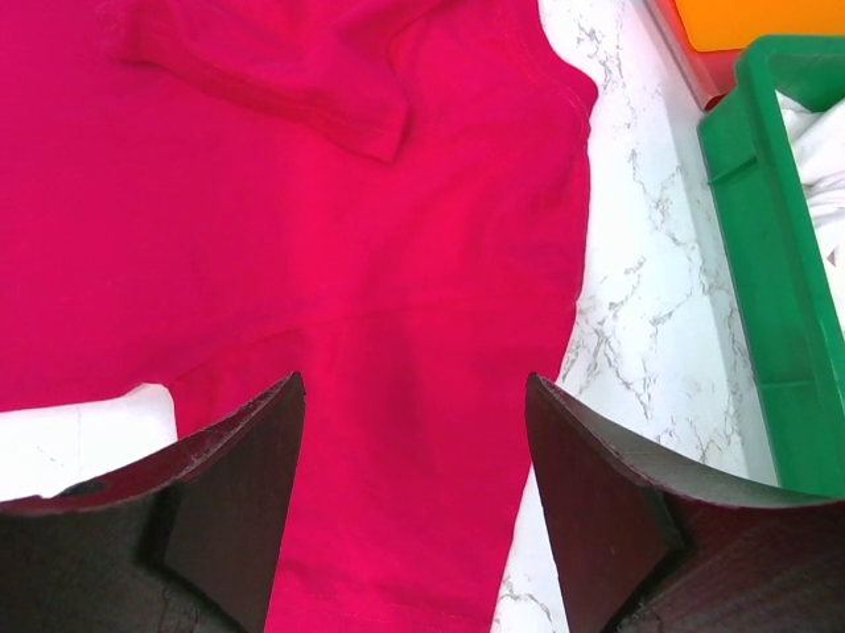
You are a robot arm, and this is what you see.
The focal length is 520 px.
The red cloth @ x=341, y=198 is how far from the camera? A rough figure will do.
around 11 inches
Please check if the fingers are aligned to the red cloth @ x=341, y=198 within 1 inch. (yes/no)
no
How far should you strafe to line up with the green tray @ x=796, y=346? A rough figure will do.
right: 8 inches
